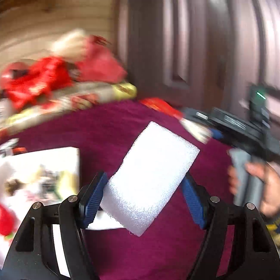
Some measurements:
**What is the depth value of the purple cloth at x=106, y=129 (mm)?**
Its depth is about 484 mm.

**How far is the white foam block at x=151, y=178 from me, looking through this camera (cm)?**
It's roughly 9.5 cm from the lens.

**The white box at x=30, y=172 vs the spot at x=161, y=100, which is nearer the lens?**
The white box at x=30, y=172, I think.

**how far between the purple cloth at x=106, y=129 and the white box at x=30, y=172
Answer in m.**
Best guess: 0.309 m.

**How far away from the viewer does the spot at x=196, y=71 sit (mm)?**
Maybe 654 mm.

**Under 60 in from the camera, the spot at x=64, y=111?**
Yes

